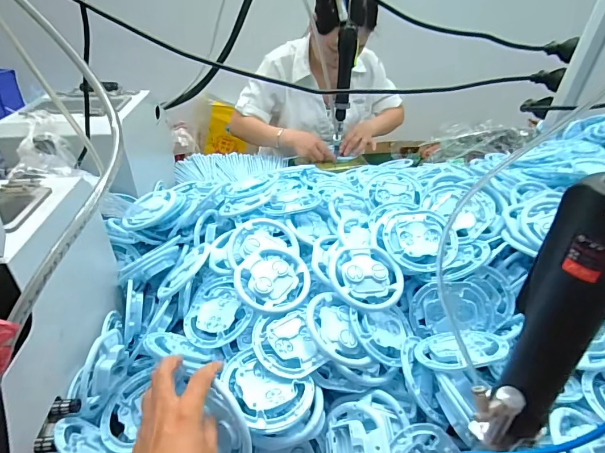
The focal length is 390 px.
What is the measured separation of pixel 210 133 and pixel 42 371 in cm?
176.1

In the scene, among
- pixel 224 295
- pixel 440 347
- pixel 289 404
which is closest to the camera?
pixel 289 404

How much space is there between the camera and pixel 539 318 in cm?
23.5

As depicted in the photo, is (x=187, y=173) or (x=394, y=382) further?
(x=187, y=173)

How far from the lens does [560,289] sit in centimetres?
21.7

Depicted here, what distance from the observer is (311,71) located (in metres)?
1.14

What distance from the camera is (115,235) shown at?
64.7 cm

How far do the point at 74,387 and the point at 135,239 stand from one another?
0.29 meters

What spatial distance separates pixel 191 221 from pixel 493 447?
53.2cm

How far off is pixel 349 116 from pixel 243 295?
91.8 centimetres

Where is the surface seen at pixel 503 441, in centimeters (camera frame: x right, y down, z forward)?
(14.4, 15.4, 27.7)

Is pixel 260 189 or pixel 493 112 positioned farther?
pixel 493 112

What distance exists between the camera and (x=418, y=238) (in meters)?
0.58

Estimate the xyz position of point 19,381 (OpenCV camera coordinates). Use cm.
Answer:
(-26.9, 14.7, 36.7)

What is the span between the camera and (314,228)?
0.62 metres

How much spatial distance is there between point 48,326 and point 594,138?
127.1cm

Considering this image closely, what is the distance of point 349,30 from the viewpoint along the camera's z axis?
0.87m

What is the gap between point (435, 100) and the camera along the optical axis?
1.21m

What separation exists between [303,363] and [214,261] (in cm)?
22.0

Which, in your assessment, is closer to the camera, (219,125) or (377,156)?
(377,156)

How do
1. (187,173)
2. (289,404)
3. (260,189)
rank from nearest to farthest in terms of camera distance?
(289,404), (260,189), (187,173)

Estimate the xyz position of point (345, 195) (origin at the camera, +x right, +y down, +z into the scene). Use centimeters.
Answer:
(7.5, -5.4, 67.6)

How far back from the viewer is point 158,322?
0.54 m
